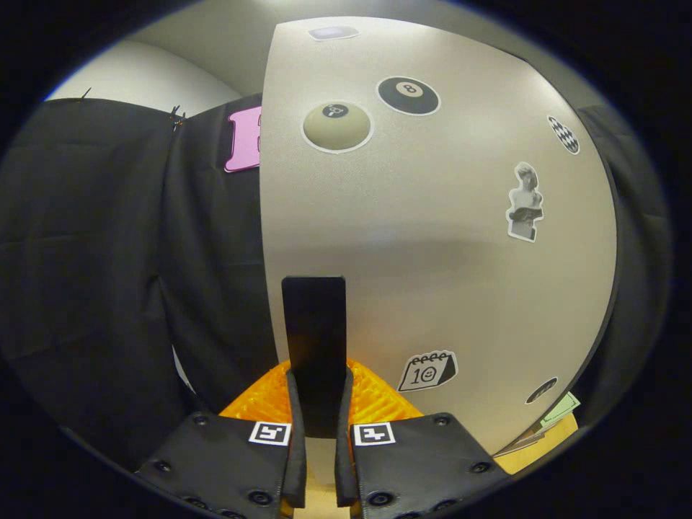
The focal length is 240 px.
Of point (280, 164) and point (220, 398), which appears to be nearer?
point (280, 164)

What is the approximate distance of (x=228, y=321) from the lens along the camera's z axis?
0.851 m

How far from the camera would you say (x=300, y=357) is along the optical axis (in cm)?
10.4

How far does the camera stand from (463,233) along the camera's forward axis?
0.137 m

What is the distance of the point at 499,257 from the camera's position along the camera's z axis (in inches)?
5.37

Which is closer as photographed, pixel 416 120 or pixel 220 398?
pixel 416 120

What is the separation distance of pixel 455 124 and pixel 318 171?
0.111 meters

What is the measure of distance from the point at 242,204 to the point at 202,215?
19.6 cm

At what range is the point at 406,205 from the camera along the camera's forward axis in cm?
13.7

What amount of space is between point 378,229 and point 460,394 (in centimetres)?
17.2

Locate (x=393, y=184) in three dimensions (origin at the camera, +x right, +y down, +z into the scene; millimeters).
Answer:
(31, -53, 137)

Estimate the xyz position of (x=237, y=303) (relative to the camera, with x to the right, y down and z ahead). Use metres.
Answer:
(-0.435, 0.200, 0.841)

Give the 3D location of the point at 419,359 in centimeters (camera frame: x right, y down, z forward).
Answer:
(5.5, 8.1, 14.7)

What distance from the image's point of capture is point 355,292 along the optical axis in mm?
144

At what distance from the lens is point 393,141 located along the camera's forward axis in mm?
133

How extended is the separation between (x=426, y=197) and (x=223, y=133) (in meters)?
1.119

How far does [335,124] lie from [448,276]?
0.139 metres

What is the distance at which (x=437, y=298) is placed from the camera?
14.2 cm

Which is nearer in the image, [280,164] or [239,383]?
[280,164]

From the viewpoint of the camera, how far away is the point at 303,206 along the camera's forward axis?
0.141 m

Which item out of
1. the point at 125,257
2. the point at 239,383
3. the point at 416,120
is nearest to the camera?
the point at 416,120

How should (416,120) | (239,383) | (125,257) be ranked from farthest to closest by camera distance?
(239,383) → (125,257) → (416,120)

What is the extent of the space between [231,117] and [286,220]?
1135 millimetres
